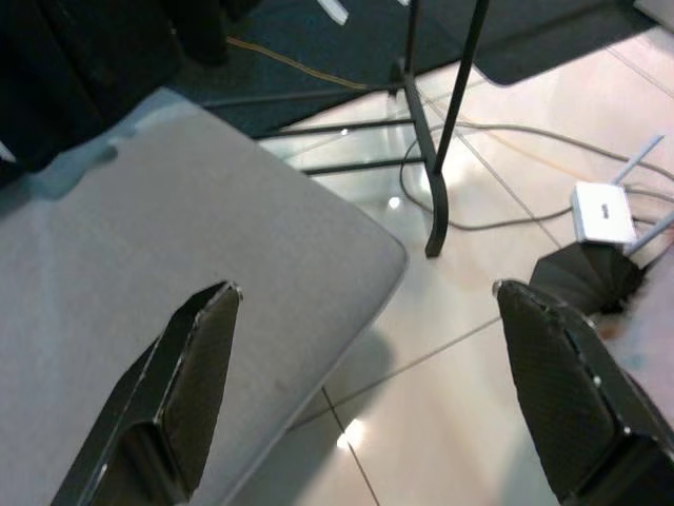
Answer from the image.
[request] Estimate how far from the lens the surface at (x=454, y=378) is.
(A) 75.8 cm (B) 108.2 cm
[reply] A
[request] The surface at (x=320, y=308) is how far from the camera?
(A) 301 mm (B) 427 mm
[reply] B
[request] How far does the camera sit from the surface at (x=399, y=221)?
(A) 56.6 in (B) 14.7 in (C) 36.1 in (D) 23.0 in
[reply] C
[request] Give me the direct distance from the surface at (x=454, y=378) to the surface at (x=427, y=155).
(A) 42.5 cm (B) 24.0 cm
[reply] A
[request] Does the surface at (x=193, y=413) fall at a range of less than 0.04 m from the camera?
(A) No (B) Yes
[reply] A
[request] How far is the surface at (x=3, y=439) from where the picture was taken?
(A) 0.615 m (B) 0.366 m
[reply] B
